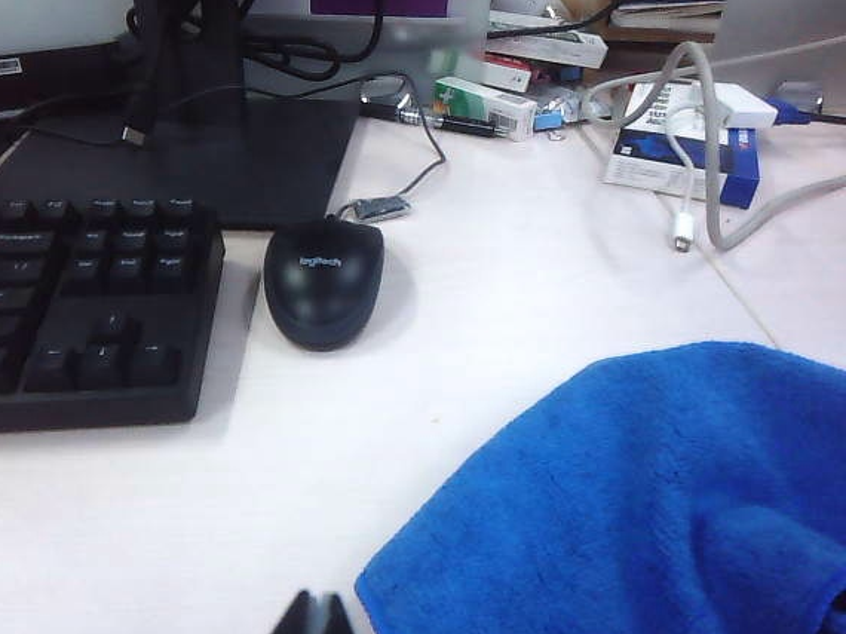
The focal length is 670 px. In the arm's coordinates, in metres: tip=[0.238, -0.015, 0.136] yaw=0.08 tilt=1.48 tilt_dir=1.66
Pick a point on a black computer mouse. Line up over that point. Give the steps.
Black computer mouse: at (324, 281)
Going straight down, the gripper lands: below the image
Error right in the image ≈ -0.024 m
Error up in the image ≈ 0.226 m
Image right, in the arm's axes = (cos(yaw), sin(yaw)) = (cos(0.08), sin(0.08)) = (0.997, 0.080)
Image up, in the arm's axes = (-sin(yaw), cos(yaw)) = (-0.080, 0.997)
Move = error right × image right + error up × image up = -0.024 × (0.997, 0.080) + 0.226 × (-0.080, 0.997) = (-0.042, 0.223) m
New position = tip + move = (0.238, -0.015) + (-0.042, 0.223) = (0.196, 0.208) m
Distance to move = √((-0.042)² + 0.223²) = 0.227 m
Lined up already (within 0.02 m)? 0.227 ≥ 0.02, so no
